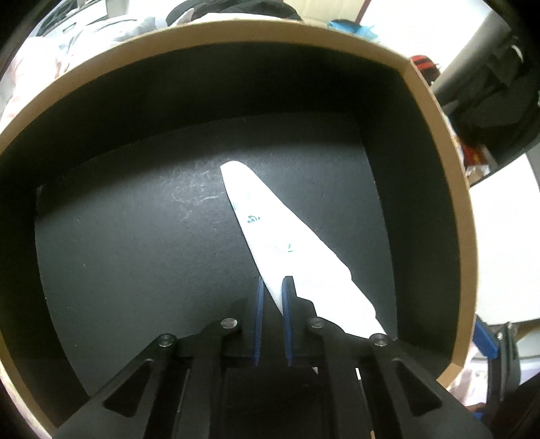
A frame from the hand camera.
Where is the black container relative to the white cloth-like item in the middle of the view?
The black container is underneath and around the white item, which lies inside it.
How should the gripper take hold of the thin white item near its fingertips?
Pinch a raised edge or fold gently between the fingertips and lift slowly, without pressing hard into the surface below.
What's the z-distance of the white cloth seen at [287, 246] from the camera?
15.7 cm.
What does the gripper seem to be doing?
Picking up or placing a white cloth-like item
